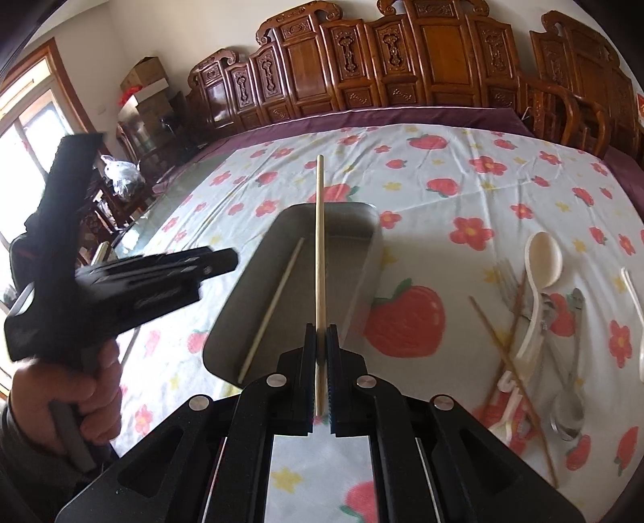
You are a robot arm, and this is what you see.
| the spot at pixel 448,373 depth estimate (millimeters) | 173 |
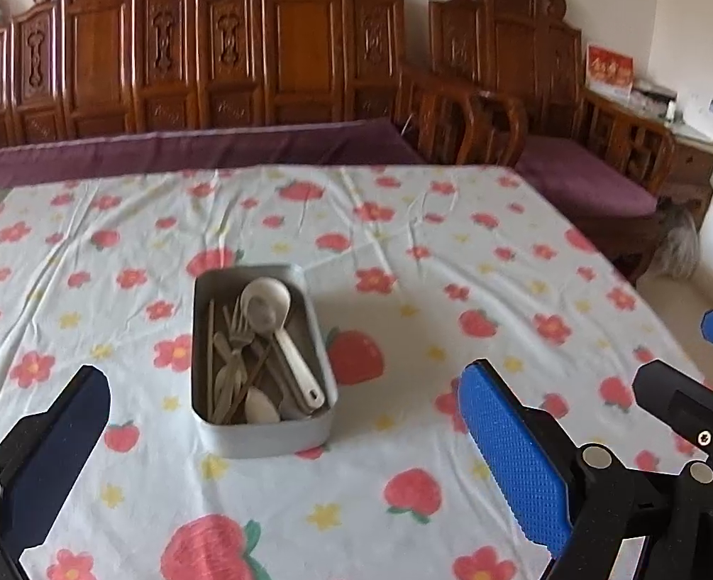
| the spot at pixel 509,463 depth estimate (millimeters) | 93 |
